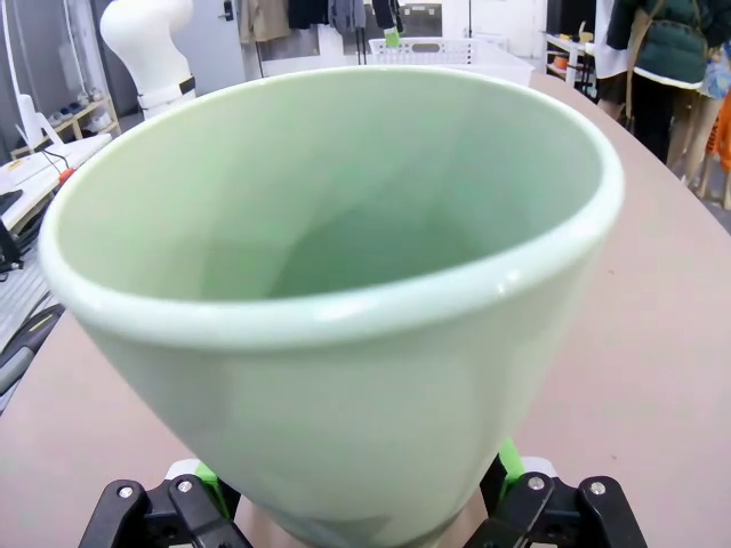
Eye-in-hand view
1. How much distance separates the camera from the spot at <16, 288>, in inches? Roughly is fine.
22 inches
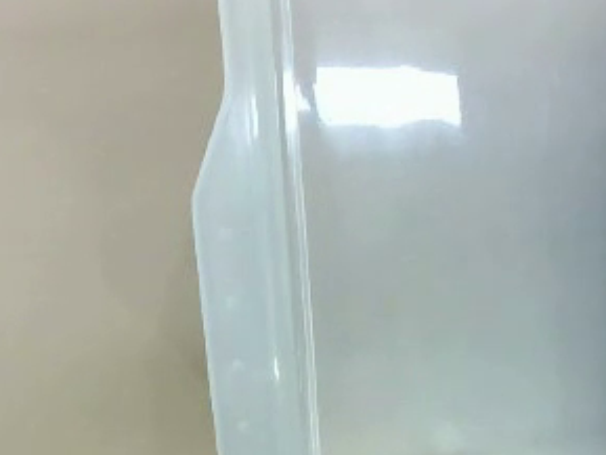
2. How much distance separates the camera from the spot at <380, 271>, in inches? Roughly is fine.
9 inches
